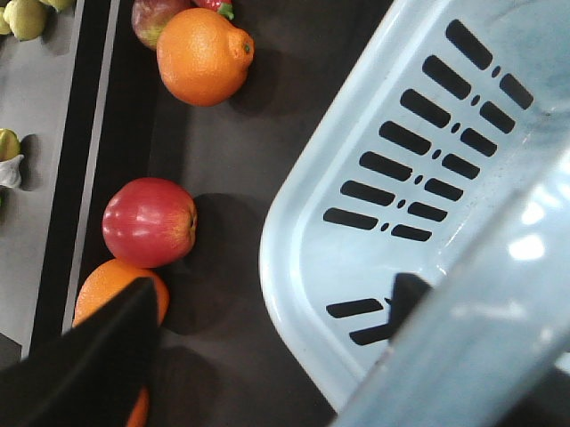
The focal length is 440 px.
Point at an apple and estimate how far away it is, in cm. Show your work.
Position in the image: (149, 221)
Edges: (149, 177), (149, 267)
Span in the image = 267 - 177 = 90 px
Physical span ≈ 9.0 cm
Distance from the camera = focal length × physical span / span in the image = 440 × 9.0 / 90 = 44.0 cm
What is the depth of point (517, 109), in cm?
25.3
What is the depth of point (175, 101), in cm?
54.7
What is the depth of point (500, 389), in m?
0.071
